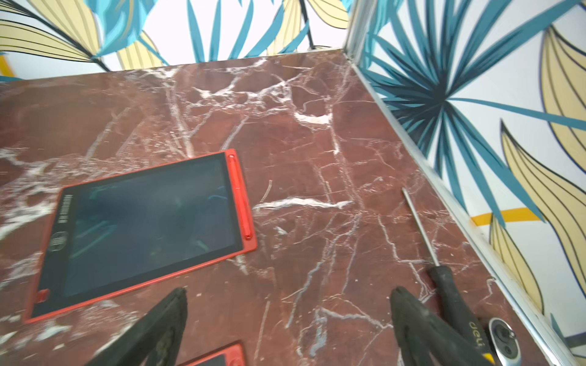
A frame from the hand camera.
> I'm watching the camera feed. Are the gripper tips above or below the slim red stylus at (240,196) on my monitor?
The gripper tips appear below the slim red stylus at (240,196) in the shot.
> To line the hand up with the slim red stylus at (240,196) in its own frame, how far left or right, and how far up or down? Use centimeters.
The gripper should go 6.5 centimeters to the left and 5.0 centimeters down.
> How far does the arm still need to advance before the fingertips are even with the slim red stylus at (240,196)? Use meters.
Estimated 0.169 meters.
